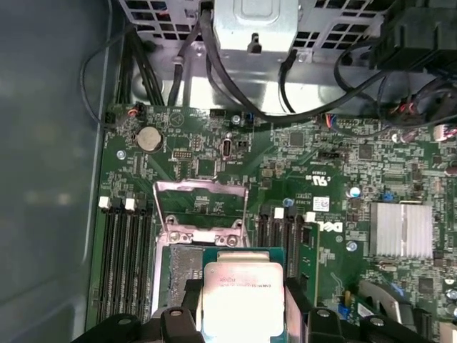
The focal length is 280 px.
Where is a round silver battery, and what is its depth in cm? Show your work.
Pixel: (150, 137)
Endpoints: (140, 129), (159, 149)
Apparent span = sqrt((159 - 140)^2 + (149 - 129)^2) = 28 px
Physical span ≈ 2.3 cm
Depth = focal length * physical span / apparent span = 280 * 2.3 / 28 = 23.0 cm
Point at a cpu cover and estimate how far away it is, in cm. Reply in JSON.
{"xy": [201, 209], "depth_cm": 23.4}
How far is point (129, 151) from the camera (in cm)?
23.9
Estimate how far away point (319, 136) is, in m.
0.239
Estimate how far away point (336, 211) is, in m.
0.233
